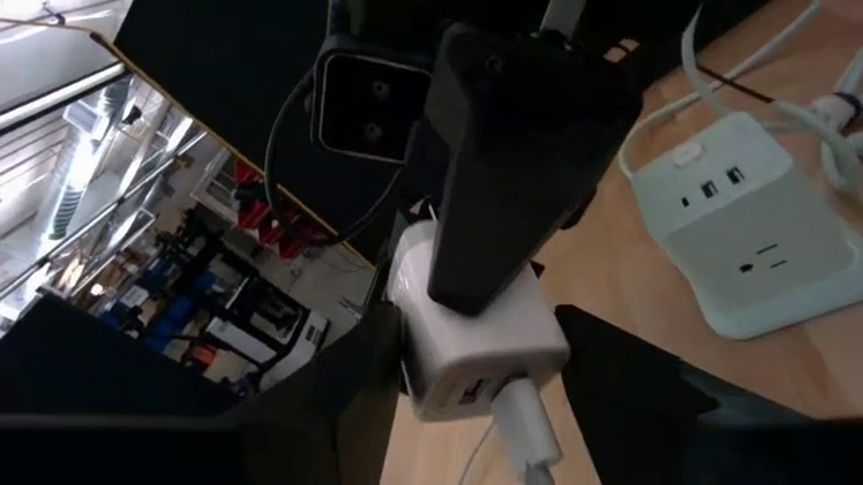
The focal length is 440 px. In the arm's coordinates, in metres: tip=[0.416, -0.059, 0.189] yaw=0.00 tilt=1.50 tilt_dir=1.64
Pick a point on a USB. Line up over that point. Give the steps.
USB: at (530, 434)
Going straight down, the gripper lands at: (474, 323)
Offset right in the image: about 0.001 m
Offset up in the image: about -0.026 m
Image right, in the arm's axes = (cos(yaw), sin(yaw)) = (cos(0.00), sin(0.00)) = (1.000, 0.000)
Image up, in the arm's axes = (-sin(yaw), cos(yaw)) = (0.000, 1.000)
Move = offset right * image right + offset up * image up = 0.001 * (1.000, 0.000) + (-0.026) * (0.000, 1.000) = (0.001, -0.026) m
Target = tip + move = (0.416, -0.059) + (0.001, -0.026) = (0.417, -0.085) m
Distance to move = sqrt(0.001^2 + (-0.026)^2) = 0.026 m
Lined up to begin with (within 0.02 m)? 0.026 >= 0.02, so no
